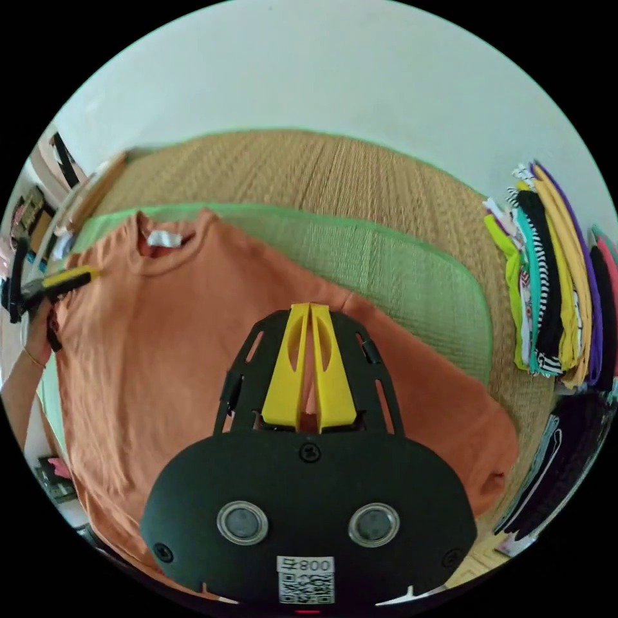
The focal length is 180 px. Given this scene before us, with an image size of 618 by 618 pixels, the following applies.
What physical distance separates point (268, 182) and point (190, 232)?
0.143 meters

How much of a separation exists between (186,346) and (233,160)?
0.341m

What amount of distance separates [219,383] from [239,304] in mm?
87

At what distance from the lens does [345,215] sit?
0.743 feet

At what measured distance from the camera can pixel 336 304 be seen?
170mm

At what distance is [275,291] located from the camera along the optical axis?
18.2 cm

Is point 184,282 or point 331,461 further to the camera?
point 184,282

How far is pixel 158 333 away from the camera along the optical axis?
0.587 ft

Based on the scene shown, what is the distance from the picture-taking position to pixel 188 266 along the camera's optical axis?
0.198 metres

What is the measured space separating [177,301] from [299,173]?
265 mm

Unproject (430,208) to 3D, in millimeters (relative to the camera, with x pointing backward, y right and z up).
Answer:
(-246, 207, 185)

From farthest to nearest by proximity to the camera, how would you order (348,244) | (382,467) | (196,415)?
(348,244) > (196,415) > (382,467)

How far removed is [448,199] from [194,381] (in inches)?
20.26

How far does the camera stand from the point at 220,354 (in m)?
0.174

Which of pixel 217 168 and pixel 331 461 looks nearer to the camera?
pixel 331 461

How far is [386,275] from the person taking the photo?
0.202 meters

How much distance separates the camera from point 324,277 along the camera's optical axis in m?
0.200

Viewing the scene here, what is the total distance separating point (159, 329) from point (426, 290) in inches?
13.37

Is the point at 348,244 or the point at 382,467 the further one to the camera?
the point at 348,244

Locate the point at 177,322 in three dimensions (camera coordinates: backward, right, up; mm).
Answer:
(-182, -162, -11)

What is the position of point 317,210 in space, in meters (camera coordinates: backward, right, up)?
(-0.228, 0.007, 0.144)

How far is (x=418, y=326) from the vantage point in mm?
189

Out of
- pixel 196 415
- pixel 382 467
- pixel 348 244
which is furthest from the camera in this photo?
pixel 348 244
